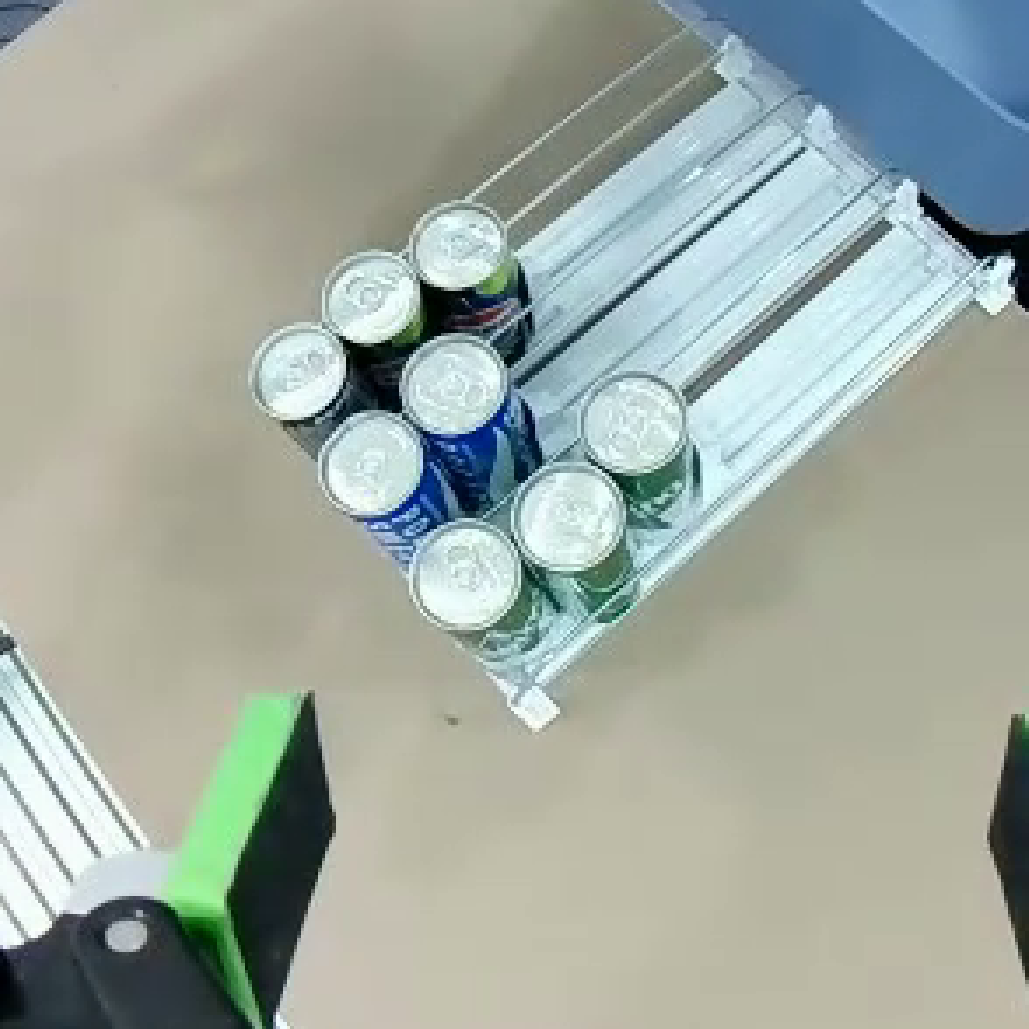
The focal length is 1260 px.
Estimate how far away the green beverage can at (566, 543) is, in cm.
56.2
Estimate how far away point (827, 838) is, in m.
0.64
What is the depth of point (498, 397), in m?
0.59
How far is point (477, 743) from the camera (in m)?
0.67
